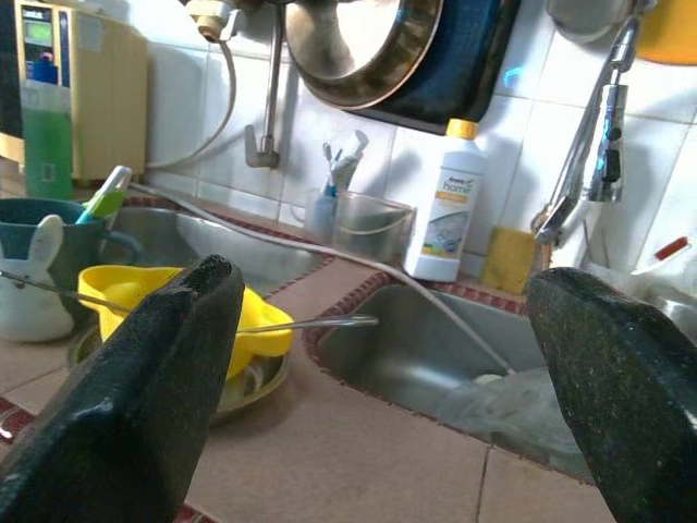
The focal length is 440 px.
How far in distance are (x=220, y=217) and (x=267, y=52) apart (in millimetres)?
294

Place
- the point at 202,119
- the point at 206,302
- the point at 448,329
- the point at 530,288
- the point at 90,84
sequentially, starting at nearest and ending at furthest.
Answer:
the point at 206,302
the point at 530,288
the point at 448,329
the point at 90,84
the point at 202,119

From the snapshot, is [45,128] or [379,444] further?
[45,128]

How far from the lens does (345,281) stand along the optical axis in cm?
56.6

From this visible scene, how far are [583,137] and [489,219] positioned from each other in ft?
0.55

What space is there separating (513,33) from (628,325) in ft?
2.13

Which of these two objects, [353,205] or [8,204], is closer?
[8,204]

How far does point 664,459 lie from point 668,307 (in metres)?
0.59

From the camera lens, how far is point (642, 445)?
0.07 m

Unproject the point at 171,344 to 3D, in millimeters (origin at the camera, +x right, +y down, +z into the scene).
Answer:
(-26, 13, 64)

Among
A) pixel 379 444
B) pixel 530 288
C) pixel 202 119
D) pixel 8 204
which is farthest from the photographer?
pixel 202 119

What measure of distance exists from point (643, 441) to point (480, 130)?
639 mm

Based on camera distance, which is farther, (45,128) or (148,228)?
(148,228)

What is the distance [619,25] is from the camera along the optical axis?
0.55 meters

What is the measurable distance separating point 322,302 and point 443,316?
0.690 feet

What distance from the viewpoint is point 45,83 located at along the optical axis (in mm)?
634

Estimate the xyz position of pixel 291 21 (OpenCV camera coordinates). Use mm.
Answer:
(-87, -353, 666)

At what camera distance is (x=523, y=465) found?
11.61 inches

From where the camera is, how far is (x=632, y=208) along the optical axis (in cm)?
59.6

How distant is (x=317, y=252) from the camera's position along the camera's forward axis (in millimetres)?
676

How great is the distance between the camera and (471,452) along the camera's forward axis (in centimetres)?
29.6

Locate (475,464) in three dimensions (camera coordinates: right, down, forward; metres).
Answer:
(0.084, 0.139, 0.288)

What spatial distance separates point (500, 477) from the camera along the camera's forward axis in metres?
0.28
